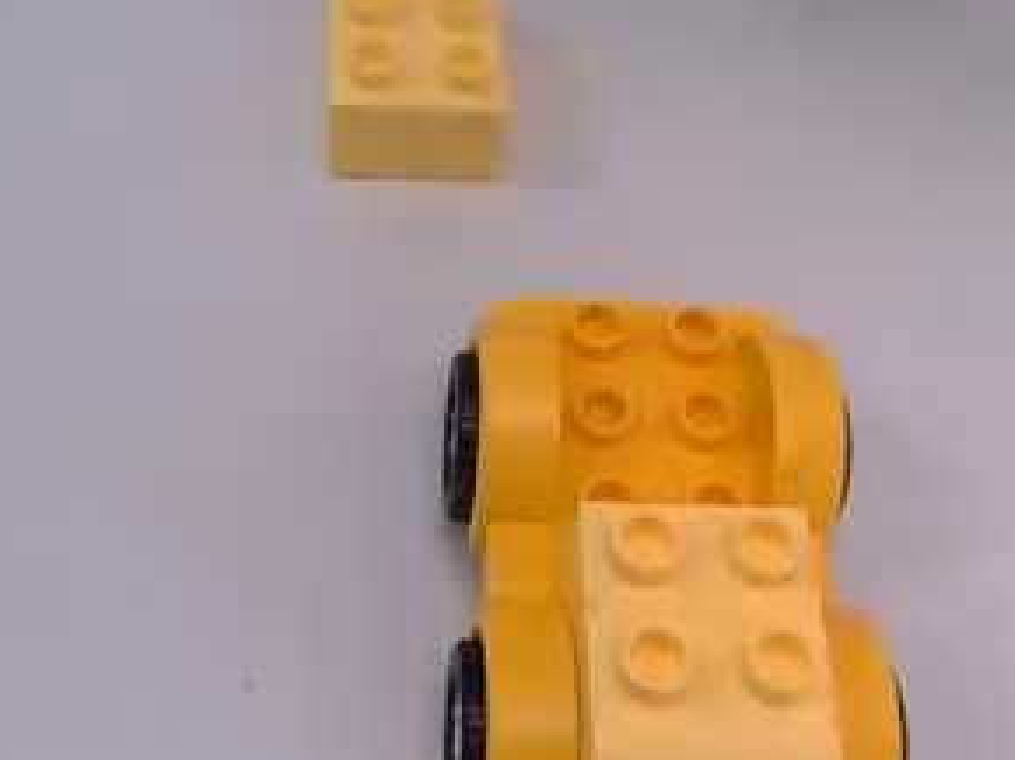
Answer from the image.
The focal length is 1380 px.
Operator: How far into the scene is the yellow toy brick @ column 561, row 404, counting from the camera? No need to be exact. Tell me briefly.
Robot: Looking through the camera, the yellow toy brick @ column 561, row 404 is about 0.21 m away.
